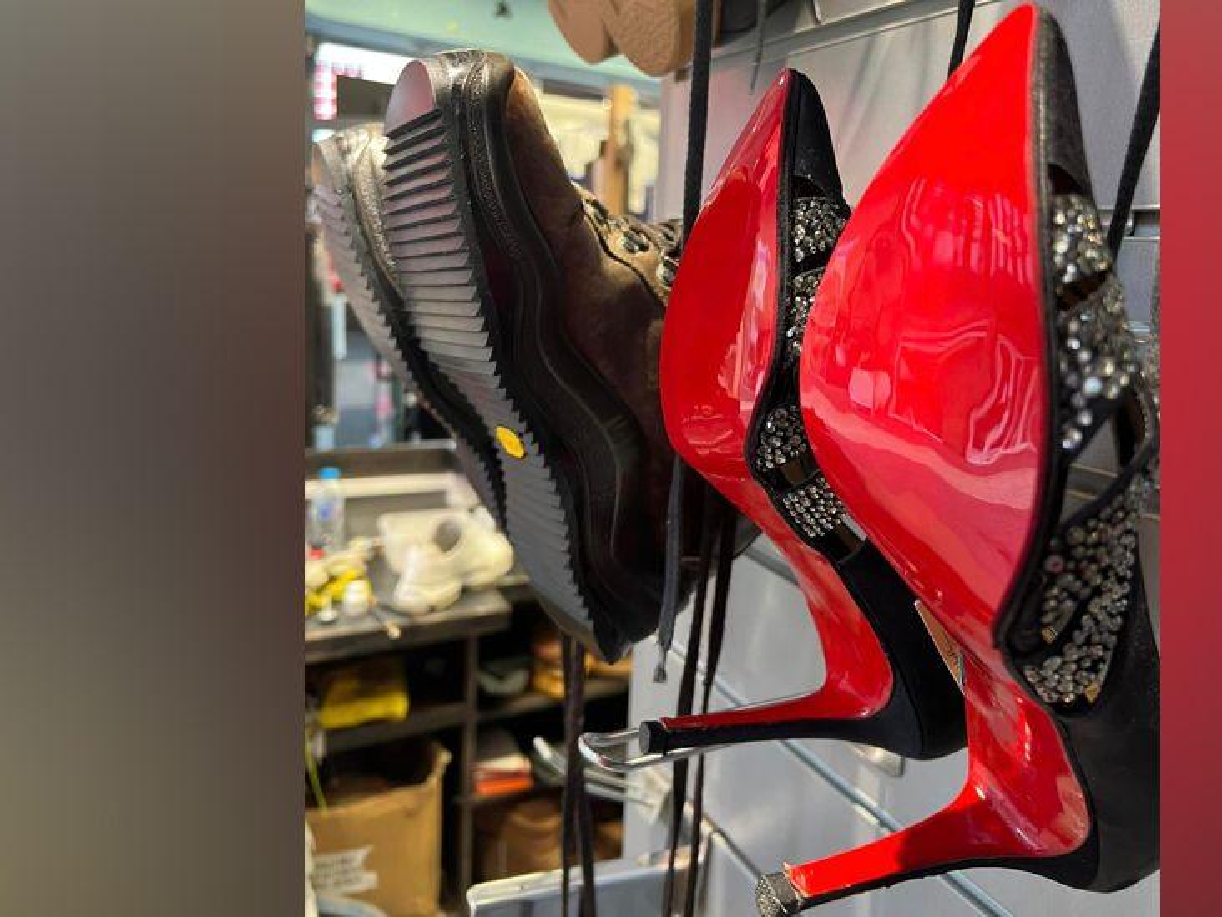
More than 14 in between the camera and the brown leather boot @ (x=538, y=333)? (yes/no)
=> Yes.
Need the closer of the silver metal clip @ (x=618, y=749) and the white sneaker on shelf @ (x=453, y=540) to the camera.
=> It looks like the silver metal clip is nearer.
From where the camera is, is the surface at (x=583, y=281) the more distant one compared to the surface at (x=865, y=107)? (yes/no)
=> No.
